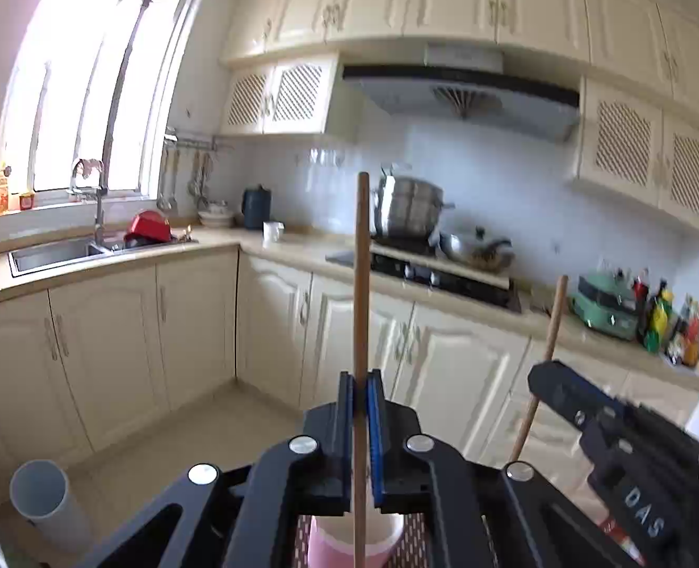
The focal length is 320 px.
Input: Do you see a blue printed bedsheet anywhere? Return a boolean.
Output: False
Input: Find the stove. Give the pixel, then the depth in cm.
Output: [438, 269], 109.8 cm
